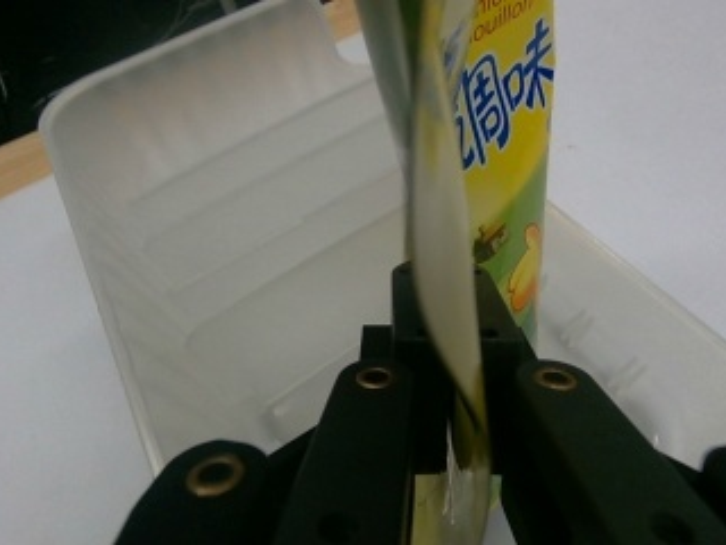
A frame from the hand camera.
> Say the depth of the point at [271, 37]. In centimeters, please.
21.9 centimeters
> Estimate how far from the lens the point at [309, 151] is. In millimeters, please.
264 millimeters
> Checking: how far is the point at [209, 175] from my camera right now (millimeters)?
245 millimeters
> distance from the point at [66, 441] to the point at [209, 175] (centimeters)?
13.4 centimeters
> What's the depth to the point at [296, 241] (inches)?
9.7 inches
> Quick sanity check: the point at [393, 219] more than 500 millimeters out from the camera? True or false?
false
